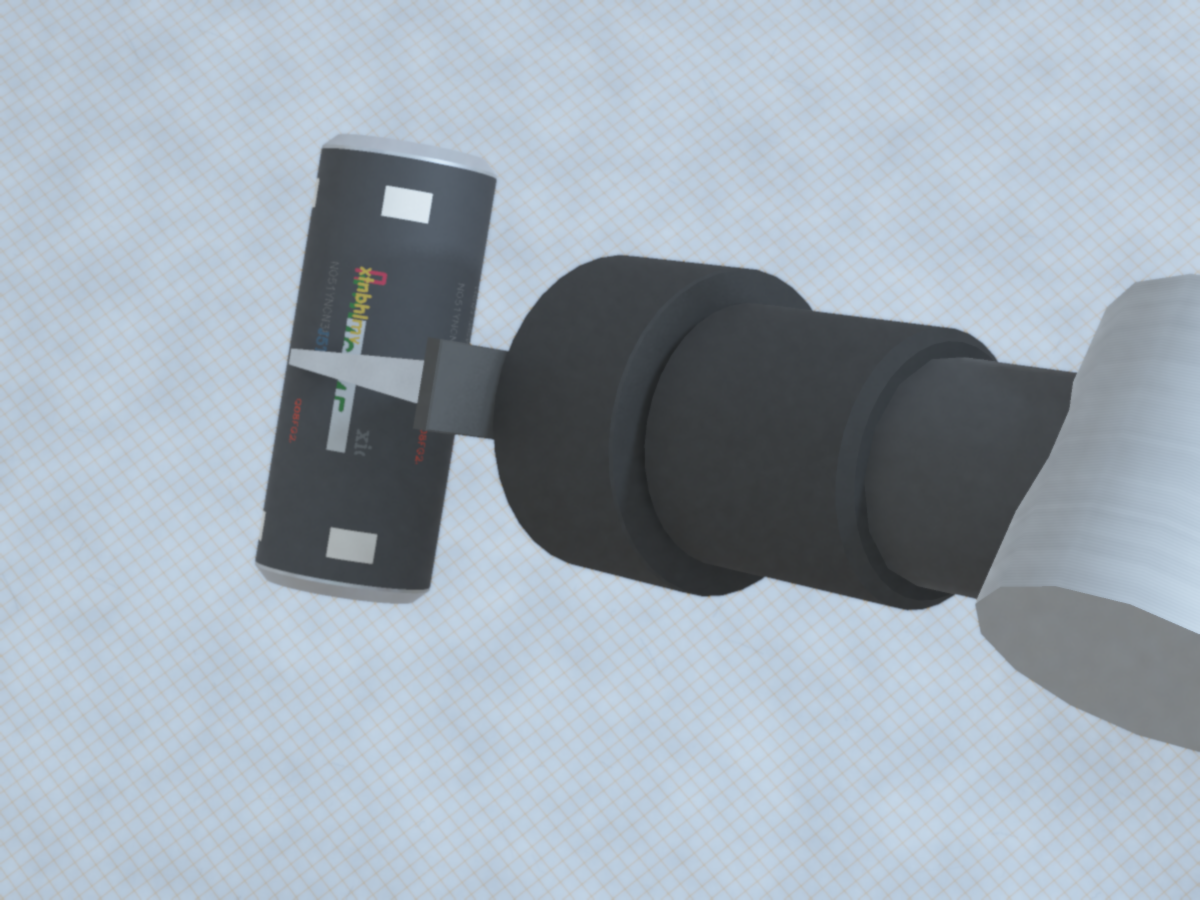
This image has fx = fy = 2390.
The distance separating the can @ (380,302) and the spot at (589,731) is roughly 975 mm.
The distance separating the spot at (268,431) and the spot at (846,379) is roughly 1216 mm.
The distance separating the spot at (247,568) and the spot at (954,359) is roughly 1183 mm.
